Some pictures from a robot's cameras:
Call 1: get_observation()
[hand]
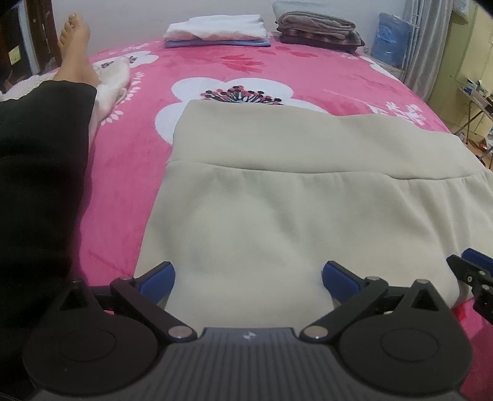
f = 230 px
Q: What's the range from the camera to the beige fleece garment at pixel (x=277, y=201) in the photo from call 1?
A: 176 mm.
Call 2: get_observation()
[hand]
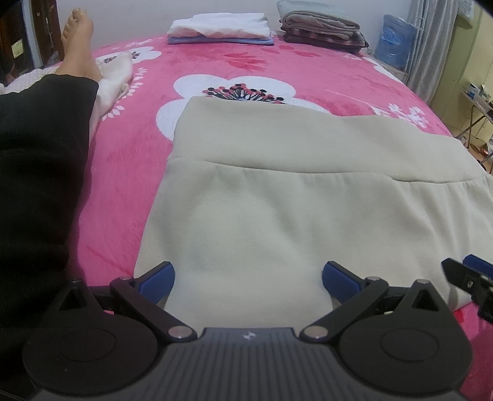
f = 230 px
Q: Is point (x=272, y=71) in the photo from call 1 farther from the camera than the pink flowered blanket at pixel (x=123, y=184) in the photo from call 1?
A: Yes.
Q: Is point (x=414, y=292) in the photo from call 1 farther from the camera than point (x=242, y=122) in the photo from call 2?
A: No.
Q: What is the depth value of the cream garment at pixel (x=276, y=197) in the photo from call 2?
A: 174 mm.
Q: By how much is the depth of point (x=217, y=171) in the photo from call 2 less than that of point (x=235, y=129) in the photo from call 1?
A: 29 mm.
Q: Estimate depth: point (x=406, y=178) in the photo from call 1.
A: 190 mm.
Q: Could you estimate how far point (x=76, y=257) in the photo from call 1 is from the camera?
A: 157 mm.
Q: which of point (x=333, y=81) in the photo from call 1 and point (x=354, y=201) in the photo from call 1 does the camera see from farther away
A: Point (x=333, y=81) in the photo from call 1.
